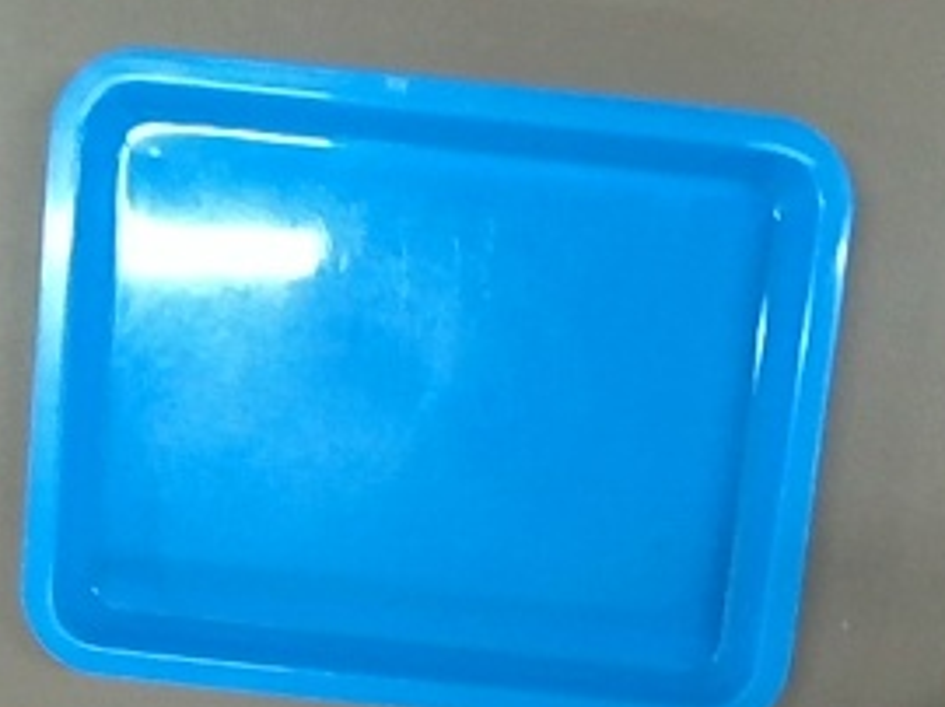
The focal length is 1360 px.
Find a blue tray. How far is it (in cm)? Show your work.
Location: (432, 376)
Edges: (36, 352), (819, 435)
Span in the image = sqrt((819 - 36)^2 + (435 - 352)^2) = 787 px
Real span: about 33.3 cm
Distance = focal length * real span / span in the image = 1360 * 33.3 / 787 = 57.5 cm
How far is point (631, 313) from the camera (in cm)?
59.4
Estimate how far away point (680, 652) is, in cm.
61.4
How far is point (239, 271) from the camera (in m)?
0.592
